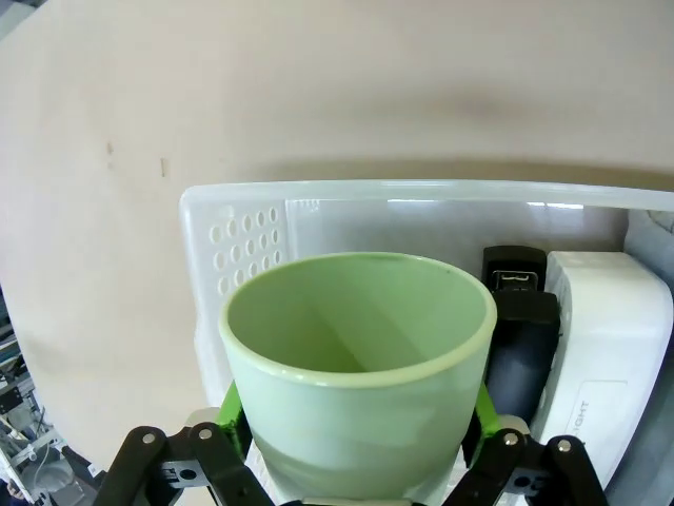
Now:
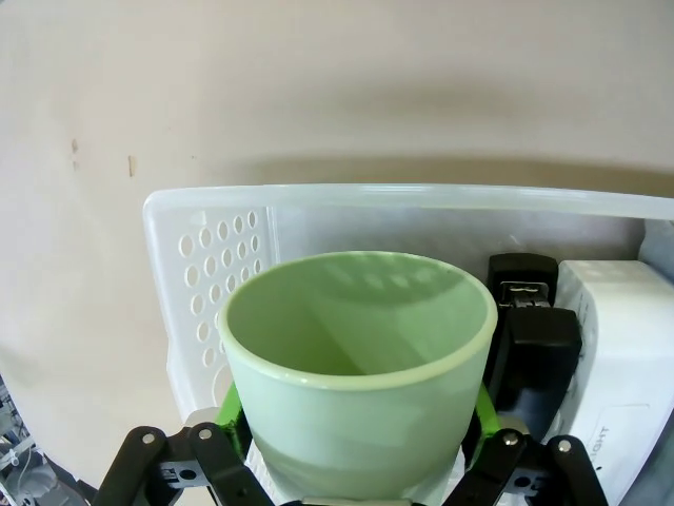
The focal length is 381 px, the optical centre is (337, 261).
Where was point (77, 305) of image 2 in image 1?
[107, 295]
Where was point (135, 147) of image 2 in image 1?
[166, 149]
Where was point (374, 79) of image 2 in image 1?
[380, 90]
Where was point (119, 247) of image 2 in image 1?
[150, 240]
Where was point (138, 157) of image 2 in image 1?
[169, 158]
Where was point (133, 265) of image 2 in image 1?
[163, 256]
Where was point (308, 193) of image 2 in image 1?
[318, 188]
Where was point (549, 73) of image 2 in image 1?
[538, 80]
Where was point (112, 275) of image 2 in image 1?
[142, 266]
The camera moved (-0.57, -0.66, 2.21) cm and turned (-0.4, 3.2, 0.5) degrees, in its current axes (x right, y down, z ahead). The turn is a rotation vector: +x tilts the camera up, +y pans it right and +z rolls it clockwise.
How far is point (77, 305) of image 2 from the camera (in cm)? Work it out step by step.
Match in image 1: (107, 295)
Lens distortion: too large to triangulate
Depth ≈ 26.5 cm
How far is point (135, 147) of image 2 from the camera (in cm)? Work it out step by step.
Match in image 1: (166, 149)
Lens distortion: too large to triangulate
Depth ≈ 20.4 cm
